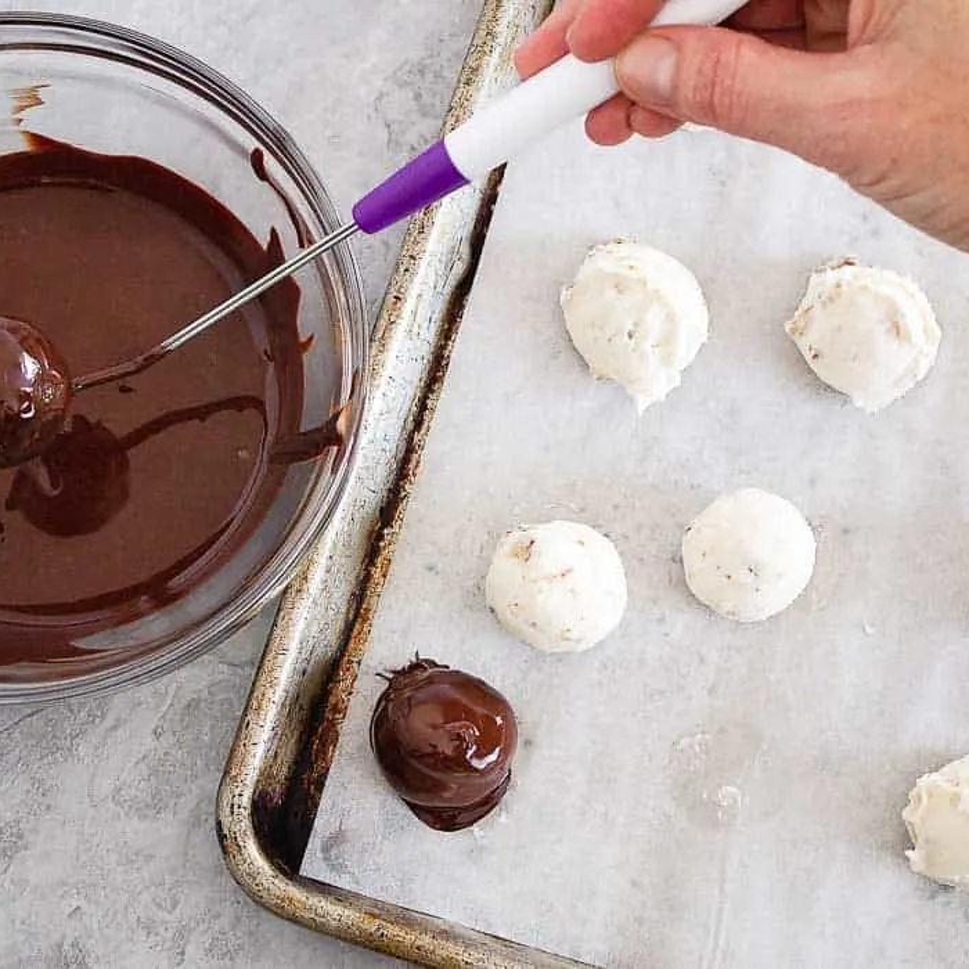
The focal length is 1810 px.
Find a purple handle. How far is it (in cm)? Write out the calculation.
Location: (409, 190)
Edge pixels: (356, 223), (450, 164)
Size in the image = √((450 − 356)² + (223 − 164)²) = 111 px
True size ≈ 2.3 cm
Distance from the camera = focal length × true size ÷ size in the image = 1810 × 2.3 ÷ 111 = 37.5 cm
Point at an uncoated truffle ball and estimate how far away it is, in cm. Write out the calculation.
Location: (557, 586)
Edge pixels: (489, 565), (623, 608)
Size in the image = √((623 − 489)² + (608 − 565)²) = 141 px
True size ≈ 3.4 cm
Distance from the camera = focal length × true size ÷ size in the image = 1810 × 3.4 ÷ 141 = 43.6 cm
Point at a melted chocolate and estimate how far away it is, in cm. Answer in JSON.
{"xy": [112, 453], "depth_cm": 40.5}
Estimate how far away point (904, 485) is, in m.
0.455
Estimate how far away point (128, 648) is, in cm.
41.1
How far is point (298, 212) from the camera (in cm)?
42.9
